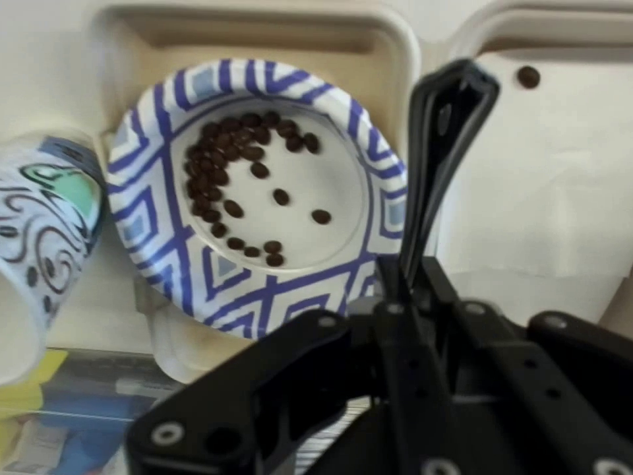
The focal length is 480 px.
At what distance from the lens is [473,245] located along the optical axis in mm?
278

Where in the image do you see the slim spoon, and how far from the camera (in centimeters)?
[432, 158], 14.2 centimeters

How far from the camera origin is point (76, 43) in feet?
0.777

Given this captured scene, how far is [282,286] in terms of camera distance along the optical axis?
0.930 feet

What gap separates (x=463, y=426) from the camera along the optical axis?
87mm

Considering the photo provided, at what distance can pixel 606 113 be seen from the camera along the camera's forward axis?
0.763 feet

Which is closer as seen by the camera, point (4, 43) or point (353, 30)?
point (353, 30)

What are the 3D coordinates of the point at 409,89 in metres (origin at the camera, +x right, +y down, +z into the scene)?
(0.037, -0.060, 0.195)

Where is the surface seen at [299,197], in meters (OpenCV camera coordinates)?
(-0.009, -0.022, 0.261)

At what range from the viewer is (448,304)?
0.133 m

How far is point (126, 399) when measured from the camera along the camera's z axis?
331 mm

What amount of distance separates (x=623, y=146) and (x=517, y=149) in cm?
5.0

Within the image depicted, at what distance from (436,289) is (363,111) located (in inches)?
3.49

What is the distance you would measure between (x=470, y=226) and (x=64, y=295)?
0.673 feet

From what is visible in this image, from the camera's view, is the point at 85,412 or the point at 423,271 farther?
the point at 85,412

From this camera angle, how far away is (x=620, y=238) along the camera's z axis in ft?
0.877

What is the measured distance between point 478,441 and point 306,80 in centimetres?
14.8
